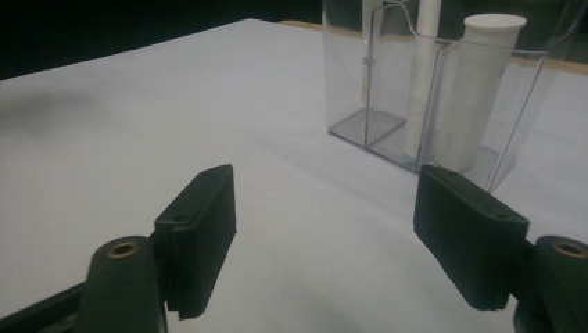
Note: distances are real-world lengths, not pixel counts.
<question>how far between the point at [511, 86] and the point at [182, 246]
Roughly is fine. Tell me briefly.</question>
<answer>About 15 cm apart.</answer>
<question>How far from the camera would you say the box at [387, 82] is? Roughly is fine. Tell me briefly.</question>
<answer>Somewhere near 18 cm.</answer>
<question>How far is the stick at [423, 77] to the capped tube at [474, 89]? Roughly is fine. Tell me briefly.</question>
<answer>Around 3 cm, point to point.</answer>
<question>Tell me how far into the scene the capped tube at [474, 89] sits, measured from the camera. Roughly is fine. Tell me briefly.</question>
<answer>Roughly 15 cm.</answer>
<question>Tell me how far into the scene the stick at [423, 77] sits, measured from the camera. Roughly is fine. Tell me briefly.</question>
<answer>16 cm or so.</answer>
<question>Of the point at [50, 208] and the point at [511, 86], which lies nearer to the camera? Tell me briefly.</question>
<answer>It's the point at [511, 86].</answer>
